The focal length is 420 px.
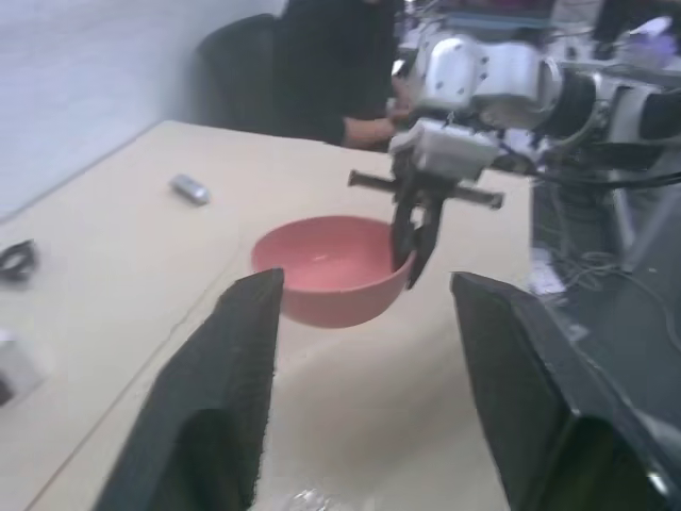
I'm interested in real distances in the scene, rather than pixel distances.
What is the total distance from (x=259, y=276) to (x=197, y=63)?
0.984m

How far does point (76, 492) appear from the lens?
31.9 cm

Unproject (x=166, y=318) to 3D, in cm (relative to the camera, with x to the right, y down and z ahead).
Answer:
(-19.2, 6.7, 46.2)

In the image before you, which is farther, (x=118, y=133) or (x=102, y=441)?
(x=118, y=133)

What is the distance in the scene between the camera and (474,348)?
0.088 m

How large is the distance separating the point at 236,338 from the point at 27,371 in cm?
43.4

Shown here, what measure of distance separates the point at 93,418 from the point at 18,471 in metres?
0.059

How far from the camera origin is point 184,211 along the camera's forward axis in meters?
0.636

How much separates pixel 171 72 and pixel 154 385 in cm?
96.6

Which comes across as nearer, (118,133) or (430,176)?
(430,176)

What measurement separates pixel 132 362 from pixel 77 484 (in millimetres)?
117

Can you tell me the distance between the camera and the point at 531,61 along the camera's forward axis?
296mm

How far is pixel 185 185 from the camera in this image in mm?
654

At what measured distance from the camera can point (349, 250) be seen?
359mm

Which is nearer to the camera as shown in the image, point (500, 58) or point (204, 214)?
point (500, 58)

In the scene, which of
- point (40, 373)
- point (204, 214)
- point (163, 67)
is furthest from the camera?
point (163, 67)

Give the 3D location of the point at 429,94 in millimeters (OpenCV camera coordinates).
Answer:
(59, -109, 278)

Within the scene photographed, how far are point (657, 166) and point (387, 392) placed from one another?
0.974 feet

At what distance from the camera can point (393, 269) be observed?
0.332 meters

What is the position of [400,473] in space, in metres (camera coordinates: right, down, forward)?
(0.050, 0.179, 0.347)

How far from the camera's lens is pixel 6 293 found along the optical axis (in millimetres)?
490

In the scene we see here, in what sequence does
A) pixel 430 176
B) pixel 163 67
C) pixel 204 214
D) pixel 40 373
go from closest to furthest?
1. pixel 430 176
2. pixel 40 373
3. pixel 204 214
4. pixel 163 67

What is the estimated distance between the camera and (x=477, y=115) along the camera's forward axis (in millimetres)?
297
